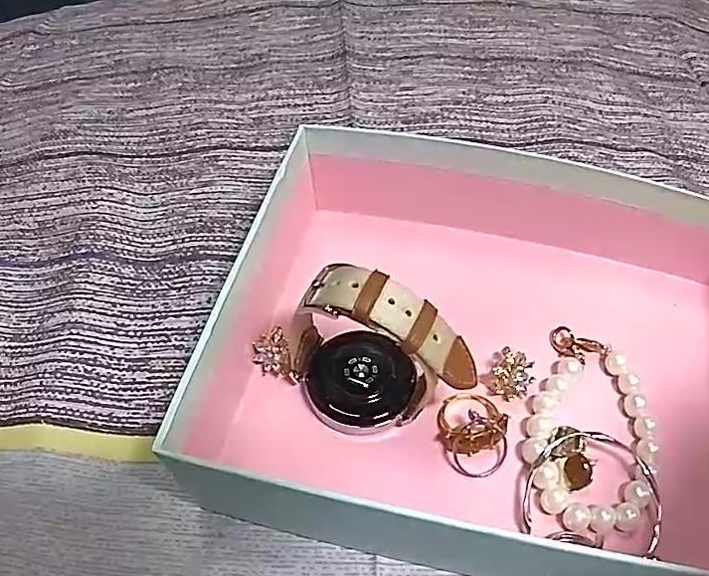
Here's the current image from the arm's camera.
Input: What is the Euclidean distance between the surface at (33, 269) and the surface at (46, 485)? In centimeters, please. Format: JSON
Output: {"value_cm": 11.7}
Input: For this image, determine the depth of the surface at (616, 309). In centimeters, please. Format: JSON
Output: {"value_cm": 24.3}
Input: Between the surface at (267, 202) and the surface at (224, 136), which is nearer the lens? Format: JSON
Output: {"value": "surface at (267, 202)"}
Input: Check whether the surface at (172, 133) lies at a greater depth than the surface at (92, 280). Format: JSON
Output: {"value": true}
